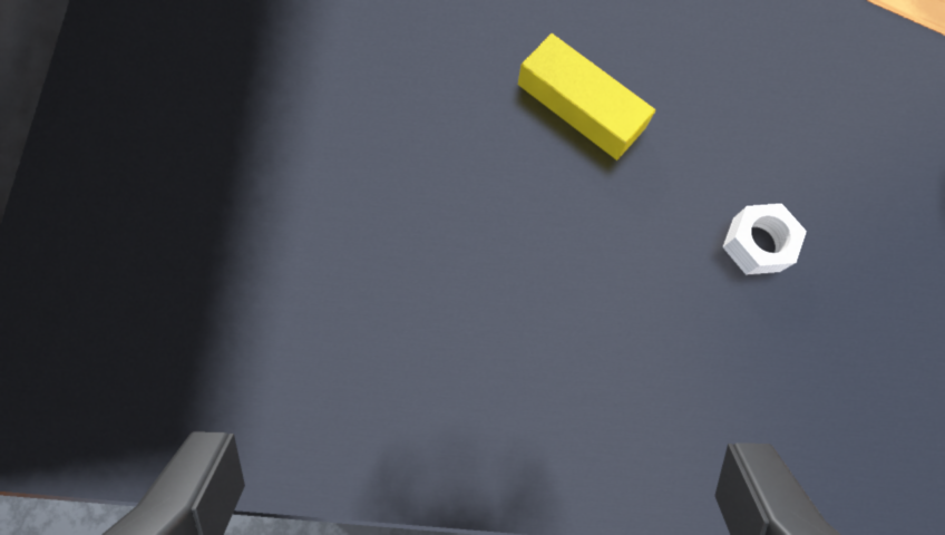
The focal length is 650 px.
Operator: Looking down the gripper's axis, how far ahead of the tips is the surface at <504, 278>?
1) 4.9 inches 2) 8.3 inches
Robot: 2)
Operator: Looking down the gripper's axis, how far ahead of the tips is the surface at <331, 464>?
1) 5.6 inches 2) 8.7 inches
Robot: 1)
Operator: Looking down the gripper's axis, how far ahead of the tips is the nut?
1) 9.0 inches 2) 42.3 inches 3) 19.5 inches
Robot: 1)
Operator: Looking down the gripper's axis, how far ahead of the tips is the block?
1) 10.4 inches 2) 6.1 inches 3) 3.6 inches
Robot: 1)
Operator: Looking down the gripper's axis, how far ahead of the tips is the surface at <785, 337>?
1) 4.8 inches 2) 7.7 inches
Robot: 2)
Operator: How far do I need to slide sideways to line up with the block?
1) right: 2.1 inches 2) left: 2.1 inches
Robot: 1)
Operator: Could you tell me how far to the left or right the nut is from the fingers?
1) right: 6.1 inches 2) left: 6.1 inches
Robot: 1)
